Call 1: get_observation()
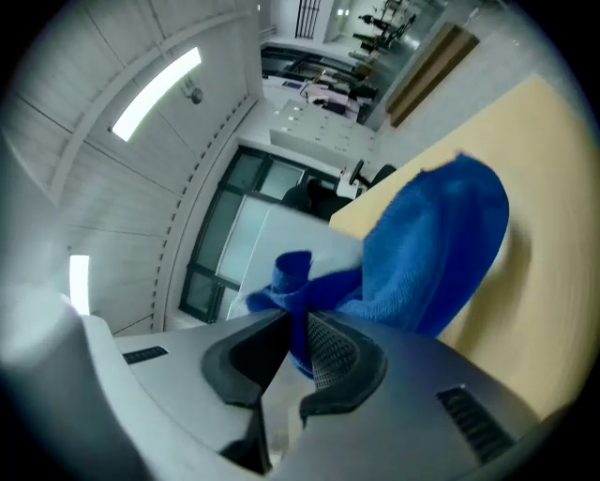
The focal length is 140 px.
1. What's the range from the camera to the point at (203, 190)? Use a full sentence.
The estimated depth of the point at (203, 190) from the camera is 2.19m.
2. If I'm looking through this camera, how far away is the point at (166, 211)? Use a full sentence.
Looking through the camera, the point at (166, 211) is about 1.77m away.
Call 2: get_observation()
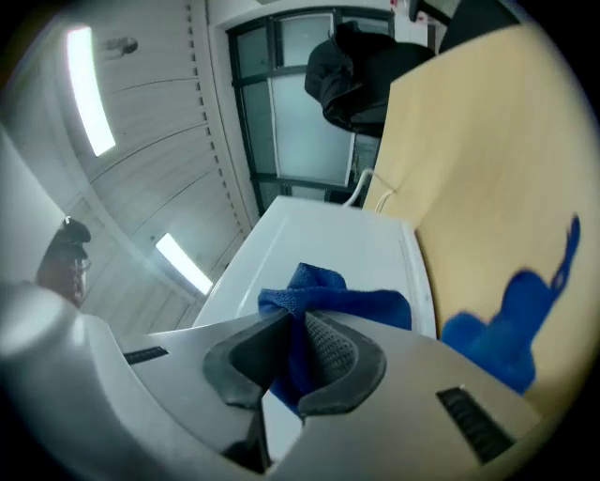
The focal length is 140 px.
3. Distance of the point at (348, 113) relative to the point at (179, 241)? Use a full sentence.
The distance of the point at (179, 241) from the point at (348, 113) is about 2.53m.
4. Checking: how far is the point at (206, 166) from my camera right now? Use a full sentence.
The point at (206, 166) is at a depth of 1.93m.
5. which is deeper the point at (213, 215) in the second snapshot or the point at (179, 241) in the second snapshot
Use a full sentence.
Given the point at (213, 215) in the second snapshot and the point at (179, 241) in the second snapshot, the farther one from the lens is the point at (213, 215) in the second snapshot.
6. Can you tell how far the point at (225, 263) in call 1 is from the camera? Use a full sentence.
The point at (225, 263) in call 1 lies at roughly 2.45m from the camera.
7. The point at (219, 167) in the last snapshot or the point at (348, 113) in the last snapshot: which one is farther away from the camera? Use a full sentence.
Between the point at (219, 167) in the last snapshot and the point at (348, 113) in the last snapshot, the greater distance from the camera belongs to the point at (219, 167) in the last snapshot.
